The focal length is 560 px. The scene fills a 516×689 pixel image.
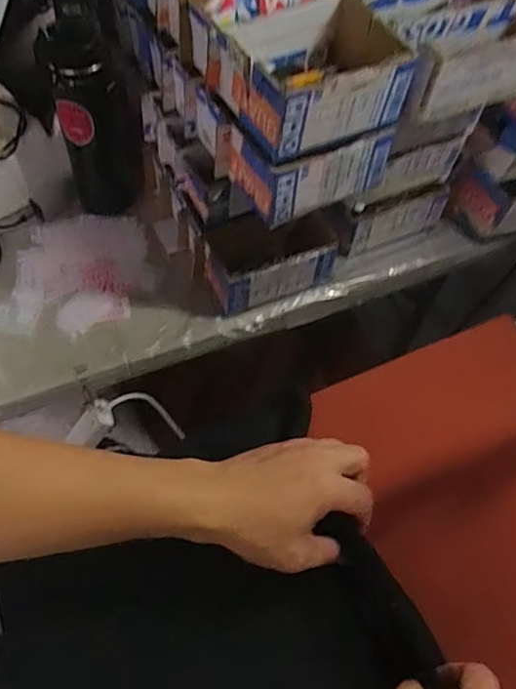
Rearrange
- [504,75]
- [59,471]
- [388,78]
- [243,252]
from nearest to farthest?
[59,471]
[388,78]
[504,75]
[243,252]

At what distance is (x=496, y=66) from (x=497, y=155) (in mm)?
203

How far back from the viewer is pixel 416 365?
0.57 metres

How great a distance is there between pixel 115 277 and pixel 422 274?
0.45m

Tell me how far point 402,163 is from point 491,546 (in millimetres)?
474

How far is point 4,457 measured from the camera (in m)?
0.34

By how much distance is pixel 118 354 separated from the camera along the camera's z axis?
2.355 feet

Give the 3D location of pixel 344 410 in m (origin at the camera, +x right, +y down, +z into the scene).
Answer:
(0.082, 0.062, 0.541)

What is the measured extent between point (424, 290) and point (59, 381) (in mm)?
690

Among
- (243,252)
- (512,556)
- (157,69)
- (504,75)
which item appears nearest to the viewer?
(512,556)

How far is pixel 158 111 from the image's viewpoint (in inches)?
28.70

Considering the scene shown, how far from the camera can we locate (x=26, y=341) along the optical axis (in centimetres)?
72.4

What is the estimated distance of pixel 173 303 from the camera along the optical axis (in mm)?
767

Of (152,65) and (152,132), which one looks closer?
(152,65)

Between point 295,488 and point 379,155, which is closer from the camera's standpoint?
point 295,488

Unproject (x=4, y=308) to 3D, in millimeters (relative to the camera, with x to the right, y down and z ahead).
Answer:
(-341, -48, 750)

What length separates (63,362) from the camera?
70.6 cm

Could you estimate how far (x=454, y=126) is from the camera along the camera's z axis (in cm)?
70.6

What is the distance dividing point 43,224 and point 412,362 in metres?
0.57

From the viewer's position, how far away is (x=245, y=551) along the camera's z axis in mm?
385

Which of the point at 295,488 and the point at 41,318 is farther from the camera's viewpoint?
the point at 41,318

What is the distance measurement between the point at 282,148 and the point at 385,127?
129 millimetres

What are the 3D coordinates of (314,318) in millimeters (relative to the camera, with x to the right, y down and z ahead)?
(81, -38, 811)
